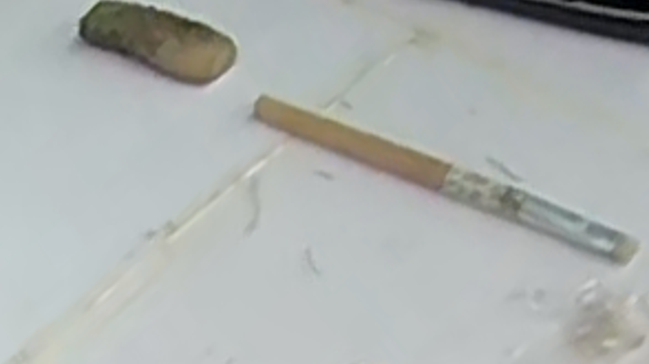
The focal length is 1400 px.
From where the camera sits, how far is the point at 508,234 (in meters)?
0.421

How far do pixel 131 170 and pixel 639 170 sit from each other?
160 millimetres

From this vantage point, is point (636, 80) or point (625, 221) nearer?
point (625, 221)

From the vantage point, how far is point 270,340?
1.283ft

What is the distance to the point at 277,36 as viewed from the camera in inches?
19.14

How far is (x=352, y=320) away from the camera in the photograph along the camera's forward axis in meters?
0.393

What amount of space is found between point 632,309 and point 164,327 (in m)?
0.133

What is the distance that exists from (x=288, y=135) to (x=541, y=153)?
0.082 meters

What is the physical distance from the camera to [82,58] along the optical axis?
0.477 m

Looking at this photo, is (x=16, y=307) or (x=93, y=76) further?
(x=93, y=76)

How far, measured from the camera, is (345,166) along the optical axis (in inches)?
17.51

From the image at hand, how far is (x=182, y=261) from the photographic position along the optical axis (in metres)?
0.411

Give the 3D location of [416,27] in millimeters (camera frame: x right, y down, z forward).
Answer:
(32, -54, 491)

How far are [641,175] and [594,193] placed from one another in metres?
0.018

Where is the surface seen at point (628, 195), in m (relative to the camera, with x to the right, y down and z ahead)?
(0.094, 0.004, 0.431)

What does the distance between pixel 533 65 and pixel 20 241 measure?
0.179 m

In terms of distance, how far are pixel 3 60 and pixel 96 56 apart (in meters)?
0.030

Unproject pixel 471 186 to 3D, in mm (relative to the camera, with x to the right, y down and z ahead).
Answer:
(45, 1, 430)

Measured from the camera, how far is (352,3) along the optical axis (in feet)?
1.628

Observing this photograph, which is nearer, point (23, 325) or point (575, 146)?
point (23, 325)

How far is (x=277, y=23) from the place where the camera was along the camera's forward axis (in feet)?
1.609
